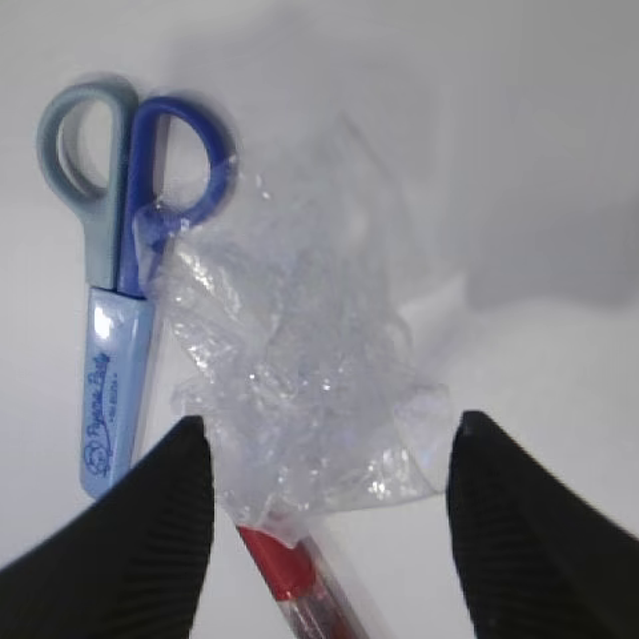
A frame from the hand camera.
Question: How should I move, left or right, to get my gripper in line with the blue scissors at <124, 306>?
Answer: Left

Question: How far is the red glue at <297, 586> in front of your fingers, counting only the direction they point?
Answer: 0.035 m

Question: As viewed from the wrist camera, by how much is the red glue at <297, 586> above or below the gripper's line?
Answer: 0.078 m down

